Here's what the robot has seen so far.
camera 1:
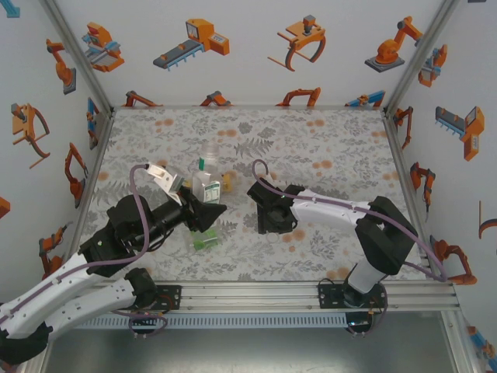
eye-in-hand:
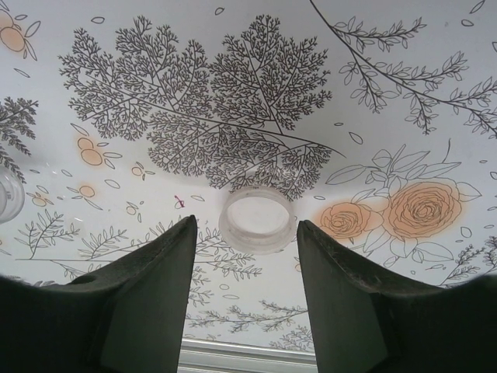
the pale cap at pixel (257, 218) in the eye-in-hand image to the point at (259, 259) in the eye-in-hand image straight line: 3.3 cm
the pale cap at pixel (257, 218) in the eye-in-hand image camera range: 17.4 cm
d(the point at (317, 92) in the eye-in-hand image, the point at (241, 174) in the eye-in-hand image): 5.5 cm
